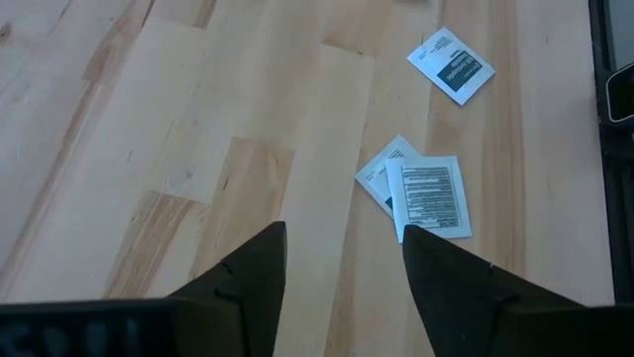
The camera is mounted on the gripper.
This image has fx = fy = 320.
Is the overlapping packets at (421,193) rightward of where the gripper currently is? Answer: yes
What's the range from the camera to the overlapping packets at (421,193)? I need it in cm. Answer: 22
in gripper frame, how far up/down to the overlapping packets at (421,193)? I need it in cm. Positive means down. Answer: 3
